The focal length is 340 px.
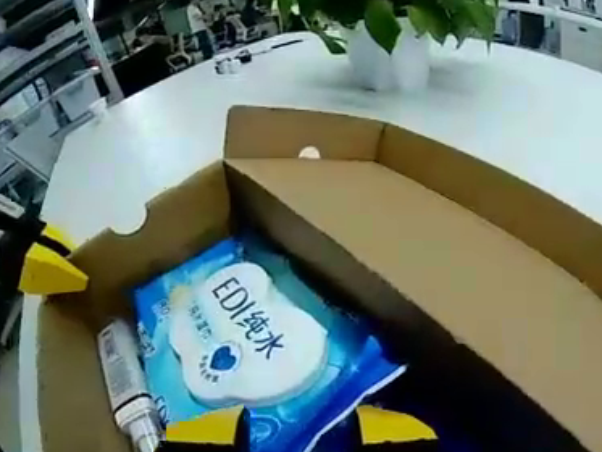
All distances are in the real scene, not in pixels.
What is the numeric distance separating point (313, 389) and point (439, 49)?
0.860m

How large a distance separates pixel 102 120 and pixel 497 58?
1.263 m

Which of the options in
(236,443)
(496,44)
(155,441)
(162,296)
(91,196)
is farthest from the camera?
(496,44)

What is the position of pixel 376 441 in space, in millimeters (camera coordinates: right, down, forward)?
(21, 58, 77)

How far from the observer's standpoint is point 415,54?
46.9cm

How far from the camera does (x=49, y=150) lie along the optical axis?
0.910 metres

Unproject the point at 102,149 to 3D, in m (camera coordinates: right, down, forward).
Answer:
(-0.482, -0.199, 0.719)

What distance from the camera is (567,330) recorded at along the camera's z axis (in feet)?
0.348

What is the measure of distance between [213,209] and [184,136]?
40.4 cm

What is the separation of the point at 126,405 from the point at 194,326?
0.212ft

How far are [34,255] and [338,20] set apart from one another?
18.77 inches

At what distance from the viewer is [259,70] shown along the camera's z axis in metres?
0.875

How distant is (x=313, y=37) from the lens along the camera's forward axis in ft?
3.820

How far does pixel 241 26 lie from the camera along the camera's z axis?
505.4 centimetres

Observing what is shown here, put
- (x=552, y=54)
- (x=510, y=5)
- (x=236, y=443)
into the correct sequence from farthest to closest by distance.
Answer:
(x=552, y=54) → (x=510, y=5) → (x=236, y=443)

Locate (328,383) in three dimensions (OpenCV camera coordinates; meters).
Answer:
(0.012, 0.065, 0.130)

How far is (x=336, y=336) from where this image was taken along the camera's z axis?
0.147m

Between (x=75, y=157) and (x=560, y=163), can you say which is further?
(x=75, y=157)

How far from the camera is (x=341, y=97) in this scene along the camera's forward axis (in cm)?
53.8

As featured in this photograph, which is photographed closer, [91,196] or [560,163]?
[560,163]

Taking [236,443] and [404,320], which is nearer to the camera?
[236,443]

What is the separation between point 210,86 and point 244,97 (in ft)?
0.864

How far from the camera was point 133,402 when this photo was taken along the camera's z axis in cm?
15.8
